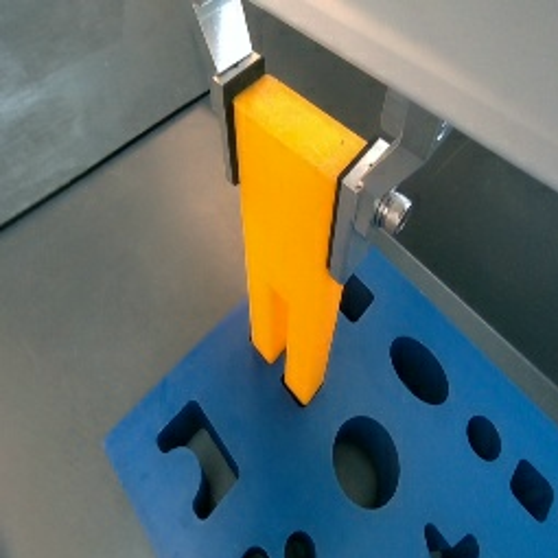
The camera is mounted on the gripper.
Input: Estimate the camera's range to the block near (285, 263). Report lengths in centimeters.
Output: 15.8
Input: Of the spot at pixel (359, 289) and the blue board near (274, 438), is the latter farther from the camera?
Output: no
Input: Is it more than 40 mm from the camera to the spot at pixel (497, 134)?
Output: yes
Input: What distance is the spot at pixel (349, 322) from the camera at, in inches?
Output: 10.2
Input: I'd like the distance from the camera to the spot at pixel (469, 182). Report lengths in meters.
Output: 0.294
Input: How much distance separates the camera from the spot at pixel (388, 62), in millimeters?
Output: 75
